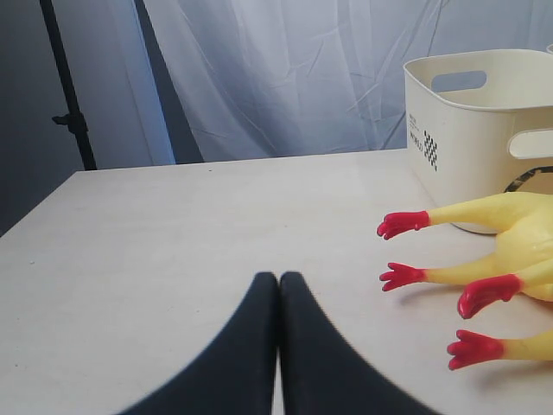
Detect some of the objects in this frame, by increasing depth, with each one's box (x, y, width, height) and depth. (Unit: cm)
1. yellow rubber chicken: [377, 192, 176, 178]; 33.0 cm
2. cream plastic basket: [404, 49, 149, 157]; 39.3 cm
3. black metal pole: [40, 0, 57, 170]; 79.8 cm

